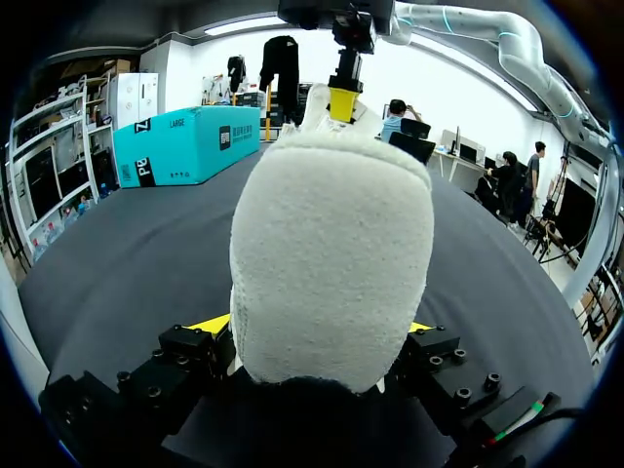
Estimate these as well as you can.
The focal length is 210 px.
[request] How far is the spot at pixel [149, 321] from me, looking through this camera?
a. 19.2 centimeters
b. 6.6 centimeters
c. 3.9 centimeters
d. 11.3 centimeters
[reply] d
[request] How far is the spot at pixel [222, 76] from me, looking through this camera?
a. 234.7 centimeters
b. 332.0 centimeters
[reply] a
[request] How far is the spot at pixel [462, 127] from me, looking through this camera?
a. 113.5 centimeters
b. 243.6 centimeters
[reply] b
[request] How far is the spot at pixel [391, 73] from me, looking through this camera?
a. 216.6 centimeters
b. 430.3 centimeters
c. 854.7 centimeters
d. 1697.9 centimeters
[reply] a
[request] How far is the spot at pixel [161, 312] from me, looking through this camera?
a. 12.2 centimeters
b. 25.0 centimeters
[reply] a
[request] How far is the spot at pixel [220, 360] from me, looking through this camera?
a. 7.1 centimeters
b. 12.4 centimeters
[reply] a
